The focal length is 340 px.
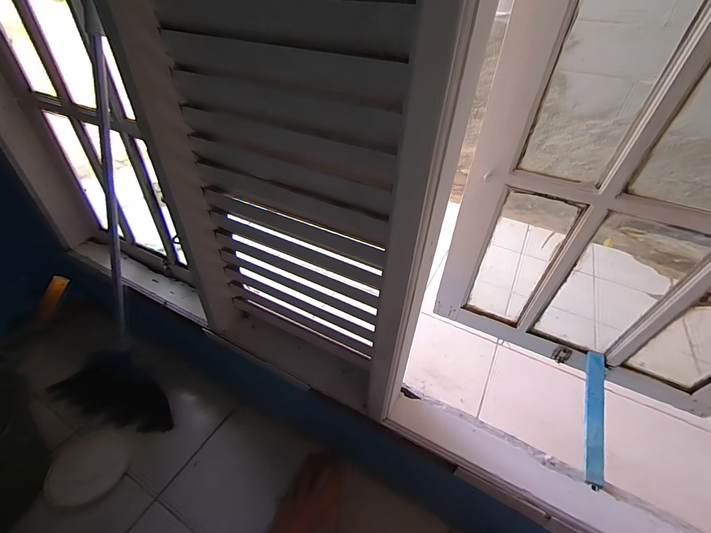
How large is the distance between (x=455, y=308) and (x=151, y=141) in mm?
750

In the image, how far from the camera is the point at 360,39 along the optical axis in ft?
1.429

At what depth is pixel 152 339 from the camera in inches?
39.81

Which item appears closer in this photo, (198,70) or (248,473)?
(198,70)

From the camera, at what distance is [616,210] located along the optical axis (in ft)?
1.778

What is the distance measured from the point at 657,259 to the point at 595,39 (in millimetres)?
1164

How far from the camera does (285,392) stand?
1.062 metres

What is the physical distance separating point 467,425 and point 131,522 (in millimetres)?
812

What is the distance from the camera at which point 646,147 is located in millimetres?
467

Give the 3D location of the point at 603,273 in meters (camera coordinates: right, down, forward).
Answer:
(1.146, 0.030, 1.568)

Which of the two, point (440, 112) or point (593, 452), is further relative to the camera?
point (593, 452)

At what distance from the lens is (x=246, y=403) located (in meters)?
1.036

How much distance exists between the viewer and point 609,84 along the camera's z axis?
1624 mm

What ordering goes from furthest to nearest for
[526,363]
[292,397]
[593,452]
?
[526,363], [292,397], [593,452]

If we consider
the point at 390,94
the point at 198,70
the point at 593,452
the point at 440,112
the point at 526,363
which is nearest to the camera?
the point at 440,112

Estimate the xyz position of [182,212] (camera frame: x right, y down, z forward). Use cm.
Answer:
(-33.5, -10.4, 65.1)

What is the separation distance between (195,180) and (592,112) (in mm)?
1968

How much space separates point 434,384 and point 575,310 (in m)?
0.944

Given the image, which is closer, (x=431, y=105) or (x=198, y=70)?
(x=431, y=105)

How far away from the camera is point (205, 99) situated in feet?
1.853

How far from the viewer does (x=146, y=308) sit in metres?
0.942

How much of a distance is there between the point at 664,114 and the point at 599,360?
53.1cm

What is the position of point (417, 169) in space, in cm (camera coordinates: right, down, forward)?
(6.6, -10.4, 36.1)
